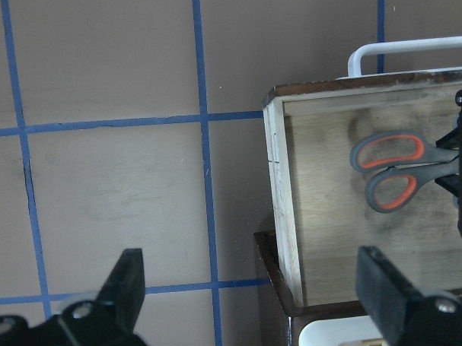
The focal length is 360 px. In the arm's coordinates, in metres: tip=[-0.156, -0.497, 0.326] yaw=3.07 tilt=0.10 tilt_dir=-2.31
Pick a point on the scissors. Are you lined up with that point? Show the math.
Scissors: at (439, 161)
Going straight down, the gripper lands at: (224, 162)
Gap right in the picture ≈ 0.210 m
Gap up in the picture ≈ 0.014 m
Picture right, in the arm's axes = (cos(yaw), sin(yaw)) = (cos(3.07), sin(3.07)) = (-0.997, 0.072)
Picture up, in the arm's axes = (-sin(yaw), cos(yaw)) = (-0.072, -0.997)
Move = gap right * picture right + gap up * picture up = 0.210 * (-0.997, 0.072) + 0.014 * (-0.072, -0.997) = (-0.210, 0.001) m
New position = tip + move = (-0.156, -0.497) + (-0.210, 0.001) = (-0.366, -0.496) m
Length of the move = sqrt((-0.210)^2 + 0.001^2) = 0.210 m
Lined up (within 0.02 m)? 0.210 >= 0.02, so no
